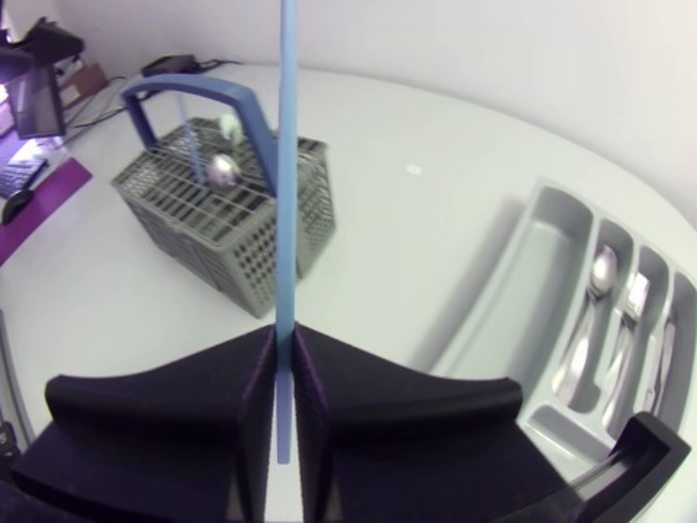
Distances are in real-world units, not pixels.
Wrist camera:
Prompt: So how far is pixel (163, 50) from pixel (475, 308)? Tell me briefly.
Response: I get 55.7 inches.

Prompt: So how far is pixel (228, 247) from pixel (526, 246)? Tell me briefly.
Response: I get 12.7 inches.

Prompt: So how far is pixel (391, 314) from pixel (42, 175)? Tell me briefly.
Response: I get 38.7 inches.

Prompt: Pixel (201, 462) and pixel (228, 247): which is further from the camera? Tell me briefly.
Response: Pixel (228, 247) is the farther one.

